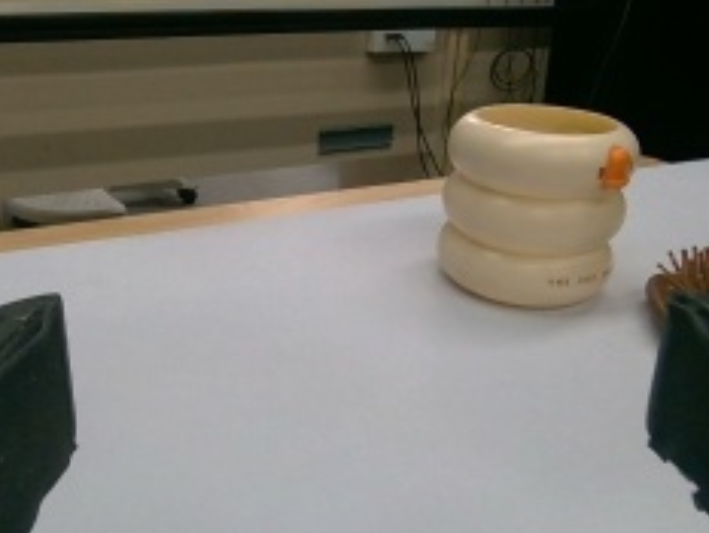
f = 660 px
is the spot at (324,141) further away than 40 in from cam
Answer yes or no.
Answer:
Yes
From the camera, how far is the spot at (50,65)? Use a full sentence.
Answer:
The distance between the lens and the spot at (50,65) is 130.9 cm.
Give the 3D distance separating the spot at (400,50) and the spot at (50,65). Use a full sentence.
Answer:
From the spot at (400,50) to the spot at (50,65) it is 82.0 cm.
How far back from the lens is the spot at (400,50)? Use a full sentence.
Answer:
The spot at (400,50) is at a depth of 165.6 cm.
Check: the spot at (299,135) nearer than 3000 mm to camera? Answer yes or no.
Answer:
Yes
